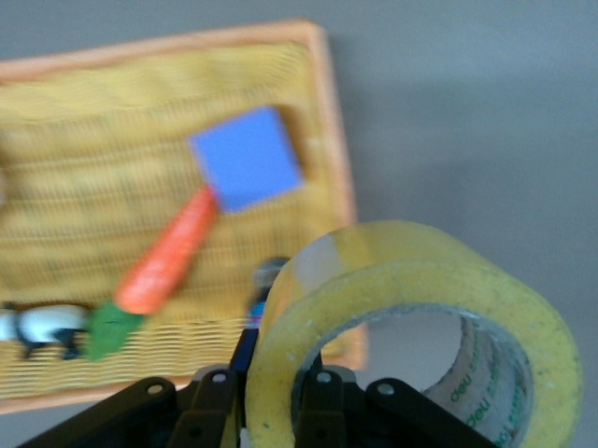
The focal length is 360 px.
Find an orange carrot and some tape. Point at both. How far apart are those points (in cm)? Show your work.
Orange carrot: pixel (146, 287), depth ≈ 31.6 cm
Tape: pixel (511, 383), depth ≈ 13.2 cm
Gap in the image plane ≈ 21.4 cm
Depth gap = 31.6 - 13.2 = 18.4 cm
Distance = sqrt(gap in the image plane^2 + depth gap^2) = sqrt(21.4^2 + 18.4^2) = 28.2 cm
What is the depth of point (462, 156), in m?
0.33
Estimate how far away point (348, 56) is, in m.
0.30
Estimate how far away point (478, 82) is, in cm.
31.0
